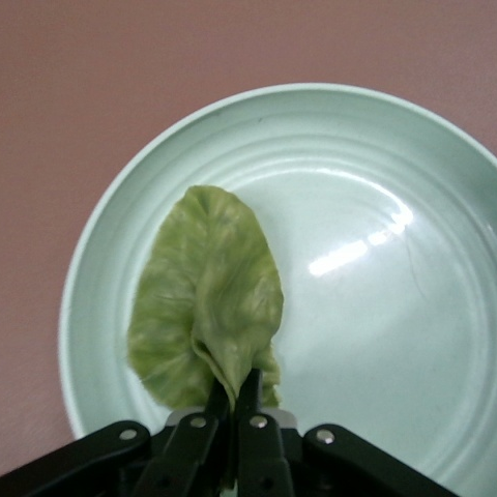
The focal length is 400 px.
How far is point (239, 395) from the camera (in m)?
0.141
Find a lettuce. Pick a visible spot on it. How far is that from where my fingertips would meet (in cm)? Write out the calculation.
Where the fingertips would meet: at (237, 404), depth ≈ 16.4 cm
Lettuce: at (206, 304), depth ≈ 15.3 cm
Forward = object depth - fingertip depth = 15.3 - 16.4 = -1.1 cm
Right of the fingertips ≈ -1.1 cm
Down from the fingertips ≈ -4.2 cm
Straight-line distance = sqrt(forward^2 + right^2 + down^2) = sqrt((-1.1)^2 + (-1.1)^2 + (-4.2)^2) = 4.5 cm
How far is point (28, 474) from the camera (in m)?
0.099
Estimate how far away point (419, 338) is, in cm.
17.8
